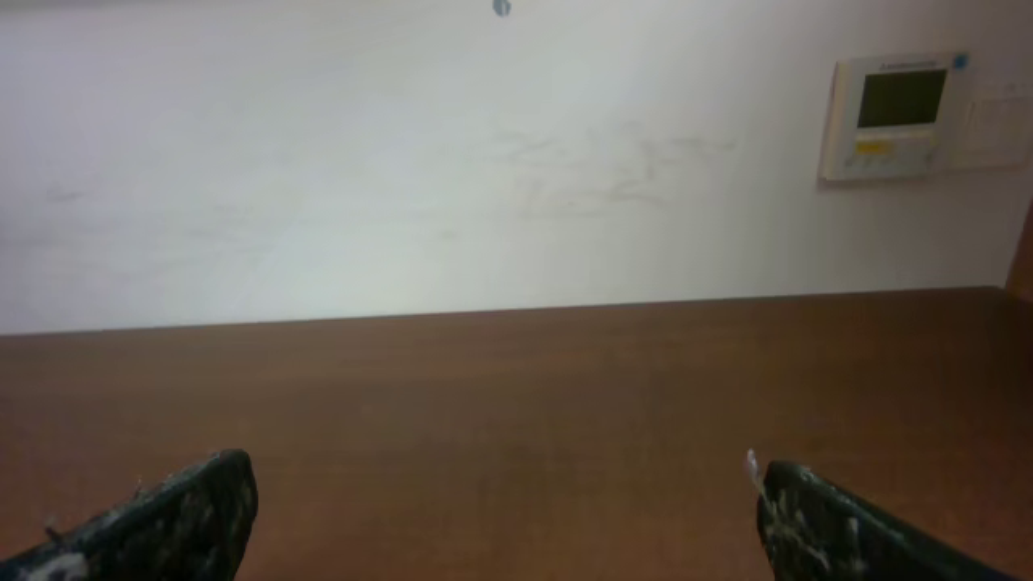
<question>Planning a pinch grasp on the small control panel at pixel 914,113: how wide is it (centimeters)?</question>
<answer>Around 13.7 cm across.</answer>
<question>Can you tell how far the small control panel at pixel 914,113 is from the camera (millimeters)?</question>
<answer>Somewhere near 543 mm.</answer>
